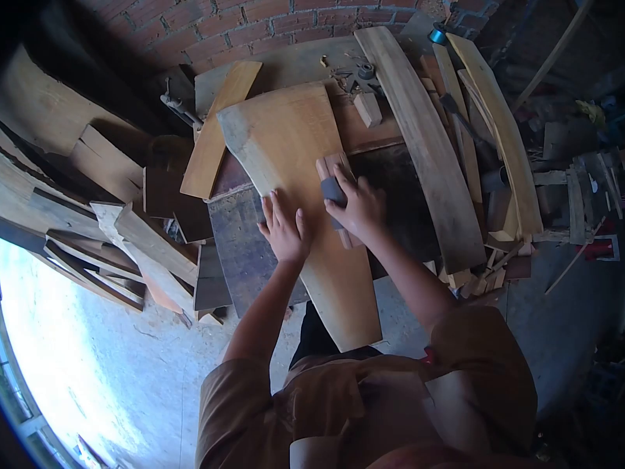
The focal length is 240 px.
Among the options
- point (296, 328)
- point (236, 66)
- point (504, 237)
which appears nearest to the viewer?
point (504, 237)

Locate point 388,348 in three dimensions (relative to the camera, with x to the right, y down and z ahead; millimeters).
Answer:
(430, 663, 1225)

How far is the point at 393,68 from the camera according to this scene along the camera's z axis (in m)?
0.456

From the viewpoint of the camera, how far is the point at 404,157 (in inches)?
20.35

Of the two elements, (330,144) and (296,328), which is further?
(296,328)

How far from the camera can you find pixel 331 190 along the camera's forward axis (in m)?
0.434

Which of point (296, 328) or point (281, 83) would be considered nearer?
point (281, 83)

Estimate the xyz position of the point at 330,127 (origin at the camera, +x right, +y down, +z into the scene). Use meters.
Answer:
(0.035, -0.231, 0.481)

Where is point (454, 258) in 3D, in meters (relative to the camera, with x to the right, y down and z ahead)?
(0.297, 0.051, 0.441)

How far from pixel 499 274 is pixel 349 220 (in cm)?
138.7

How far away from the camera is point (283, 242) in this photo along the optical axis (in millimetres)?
447

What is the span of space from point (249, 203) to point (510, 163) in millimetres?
614

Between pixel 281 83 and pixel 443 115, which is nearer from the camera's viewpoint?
pixel 443 115

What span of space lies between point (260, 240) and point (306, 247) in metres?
0.116

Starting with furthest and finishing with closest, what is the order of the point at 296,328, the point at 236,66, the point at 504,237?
the point at 296,328 > the point at 236,66 > the point at 504,237

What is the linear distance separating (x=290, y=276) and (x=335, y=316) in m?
0.147

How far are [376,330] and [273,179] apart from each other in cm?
39.5

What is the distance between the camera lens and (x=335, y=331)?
19.27 inches

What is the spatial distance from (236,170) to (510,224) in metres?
0.642

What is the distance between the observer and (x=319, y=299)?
49.0 cm

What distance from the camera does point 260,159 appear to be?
0.482m

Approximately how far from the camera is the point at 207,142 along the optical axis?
48.9cm

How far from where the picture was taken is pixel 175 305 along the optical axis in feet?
3.771
